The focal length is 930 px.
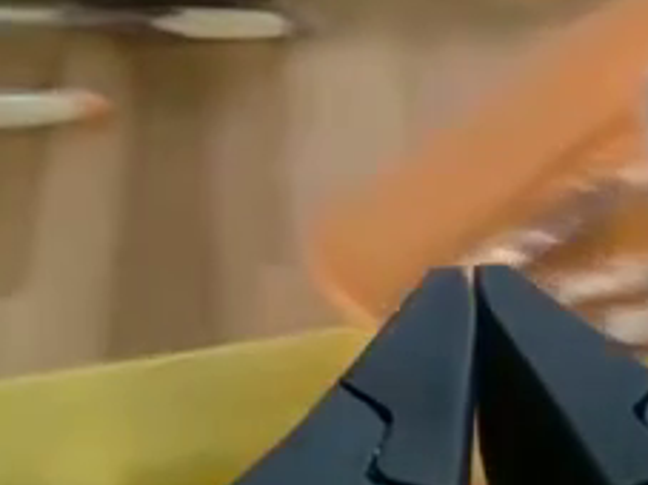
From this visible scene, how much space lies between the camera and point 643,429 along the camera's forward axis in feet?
0.221

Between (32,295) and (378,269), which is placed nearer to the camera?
(378,269)

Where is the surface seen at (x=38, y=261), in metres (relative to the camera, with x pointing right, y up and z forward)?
(-0.109, -0.006, 0.369)

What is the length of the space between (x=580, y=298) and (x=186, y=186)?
0.163 metres

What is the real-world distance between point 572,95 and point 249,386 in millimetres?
170

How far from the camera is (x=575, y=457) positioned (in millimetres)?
68

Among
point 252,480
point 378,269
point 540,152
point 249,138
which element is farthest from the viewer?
point 249,138

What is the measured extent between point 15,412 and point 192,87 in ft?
0.598

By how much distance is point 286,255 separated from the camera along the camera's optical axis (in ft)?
1.195

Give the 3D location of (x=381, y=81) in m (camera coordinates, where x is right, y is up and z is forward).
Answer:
(0.026, 0.072, 0.409)

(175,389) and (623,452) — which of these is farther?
(175,389)

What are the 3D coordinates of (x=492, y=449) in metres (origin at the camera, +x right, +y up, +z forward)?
(0.017, -0.020, 0.092)

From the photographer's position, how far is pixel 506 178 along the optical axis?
34.9cm

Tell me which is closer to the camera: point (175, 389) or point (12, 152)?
point (175, 389)

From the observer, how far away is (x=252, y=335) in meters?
0.346

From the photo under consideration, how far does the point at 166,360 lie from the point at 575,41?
19.1 centimetres

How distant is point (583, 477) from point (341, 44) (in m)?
0.372

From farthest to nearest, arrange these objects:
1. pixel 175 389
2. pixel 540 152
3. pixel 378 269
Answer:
pixel 540 152, pixel 378 269, pixel 175 389

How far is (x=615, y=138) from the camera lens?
367mm

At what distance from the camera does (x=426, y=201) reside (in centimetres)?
32.6

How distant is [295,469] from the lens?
64 mm

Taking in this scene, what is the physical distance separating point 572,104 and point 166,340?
177 millimetres

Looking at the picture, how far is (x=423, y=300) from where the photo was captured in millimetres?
94
